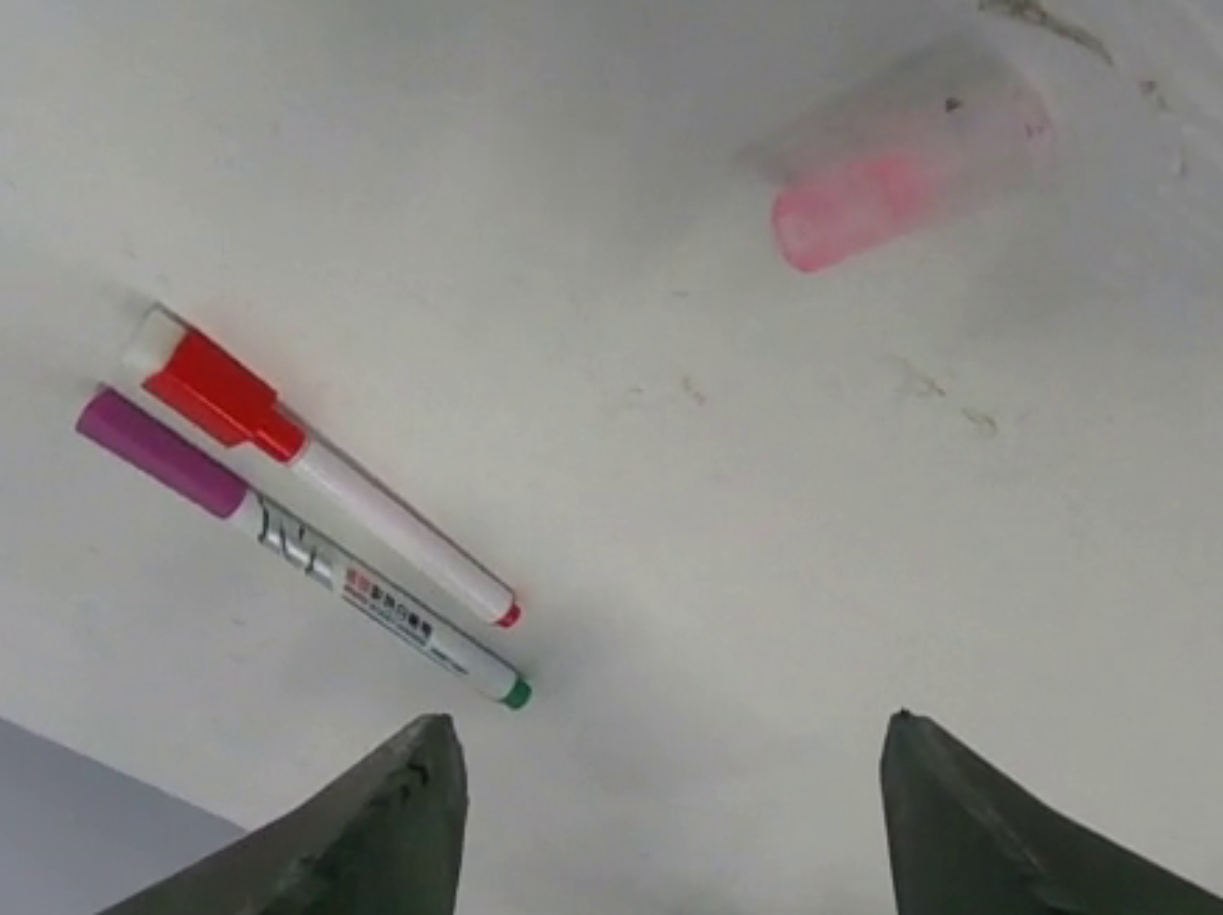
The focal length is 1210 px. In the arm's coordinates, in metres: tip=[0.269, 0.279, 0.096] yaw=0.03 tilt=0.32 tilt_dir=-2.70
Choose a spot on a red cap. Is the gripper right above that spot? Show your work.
Red cap: at (205, 384)
Going straight down, the gripper lands at: (830, 290)
Gap right in the picture ≈ -0.128 m
Gap up in the picture ≈ -0.055 m
Picture right, in the arm's axes = (cos(yaw), sin(yaw)) = (cos(0.03), sin(0.03)) = (1.000, 0.030)
Picture up, in the arm's axes = (-sin(yaw), cos(yaw)) = (-0.030, 1.000)
Move = gap right × picture right + gap up × picture up = -0.128 × (1.000, 0.030) + (-0.055) × (-0.030, 1.000) = (-0.126, -0.059) m
New position = tip + move = (0.269, 0.279) + (-0.126, -0.059) = (0.143, 0.220) m
Distance to move = √((-0.126)² + (-0.059)²) = 0.139 m
Lined up (within 0.02 m)? 0.139 ≥ 0.02, so no
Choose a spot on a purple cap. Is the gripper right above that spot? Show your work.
Purple cap: at (124, 429)
Going straight down, the gripper lands at: (830, 290)
Gap right in the picture ≈ -0.163 m
Gap up in the picture ≈ -0.084 m
Picture right, in the arm's axes = (cos(yaw), sin(yaw)) = (cos(0.03), sin(0.03)) = (1.000, 0.030)
Picture up, in the arm's axes = (-sin(yaw), cos(yaw)) = (-0.030, 1.000)
Move = gap right × picture right + gap up × picture up = -0.163 × (1.000, 0.030) + (-0.084) × (-0.030, 1.000) = (-0.160, -0.089) m
New position = tip + move = (0.269, 0.279) + (-0.160, -0.089) = (0.109, 0.190) m
Distance to move = √((-0.160)² + (-0.089)²) = 0.183 m
Lined up (within 0.02 m)? 0.183 ≥ 0.02, so no
